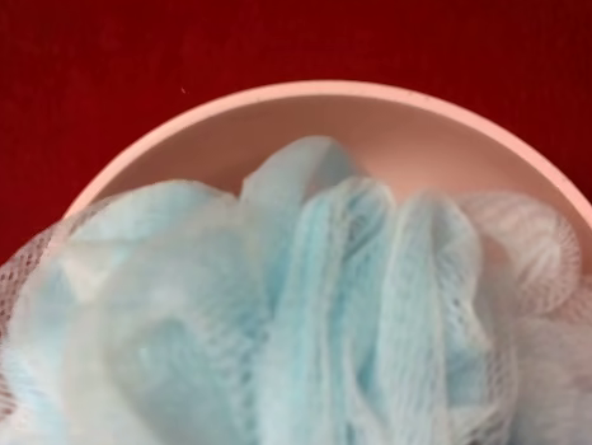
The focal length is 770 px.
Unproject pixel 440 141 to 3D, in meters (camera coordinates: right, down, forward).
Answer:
(0.035, -0.019, 0.189)

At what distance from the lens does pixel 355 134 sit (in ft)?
0.634

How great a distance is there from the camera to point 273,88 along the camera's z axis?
6.88 inches

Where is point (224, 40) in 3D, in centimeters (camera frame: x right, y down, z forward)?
(-2.2, -5.7, 24.3)

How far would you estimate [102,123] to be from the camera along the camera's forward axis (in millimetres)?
249

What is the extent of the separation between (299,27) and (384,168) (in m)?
0.060

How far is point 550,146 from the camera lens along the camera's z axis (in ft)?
0.801

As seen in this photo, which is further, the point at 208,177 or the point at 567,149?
the point at 567,149

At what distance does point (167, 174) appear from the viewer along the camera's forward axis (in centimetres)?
19.2

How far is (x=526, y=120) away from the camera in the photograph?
0.798 ft

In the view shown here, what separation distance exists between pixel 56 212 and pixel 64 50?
5.2cm

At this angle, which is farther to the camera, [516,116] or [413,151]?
[516,116]

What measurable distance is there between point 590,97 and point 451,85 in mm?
42

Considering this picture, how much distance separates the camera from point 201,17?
243 mm

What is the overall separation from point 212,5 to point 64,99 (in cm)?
5.6

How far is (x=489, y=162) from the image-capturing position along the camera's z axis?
185 mm

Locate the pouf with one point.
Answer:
[287, 360]

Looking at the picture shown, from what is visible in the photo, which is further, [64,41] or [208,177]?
[64,41]
